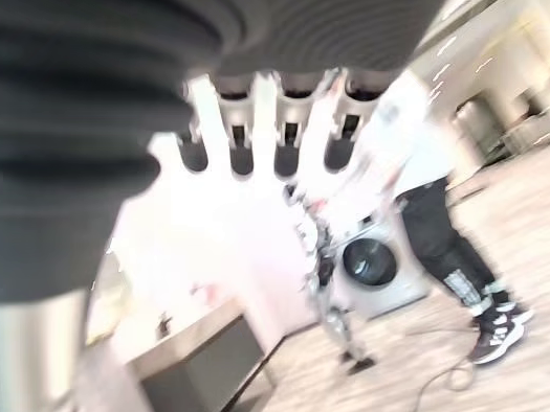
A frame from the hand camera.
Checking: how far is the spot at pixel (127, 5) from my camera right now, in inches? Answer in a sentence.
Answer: The spot at pixel (127, 5) sits 1.9in from the camera.
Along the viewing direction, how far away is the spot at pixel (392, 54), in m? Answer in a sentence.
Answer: From the lens, the spot at pixel (392, 54) is about 0.092m away.
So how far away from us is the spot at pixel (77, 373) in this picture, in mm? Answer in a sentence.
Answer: The distance from the camera to the spot at pixel (77, 373) is 105mm.
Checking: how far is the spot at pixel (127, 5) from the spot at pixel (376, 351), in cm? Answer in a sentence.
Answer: The distance from the spot at pixel (127, 5) to the spot at pixel (376, 351) is 221.0cm.
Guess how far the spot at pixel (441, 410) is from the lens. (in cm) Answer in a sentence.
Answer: Along the camera's viewing axis, the spot at pixel (441, 410) is 127.5cm out.
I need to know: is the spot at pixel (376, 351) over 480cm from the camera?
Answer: No.
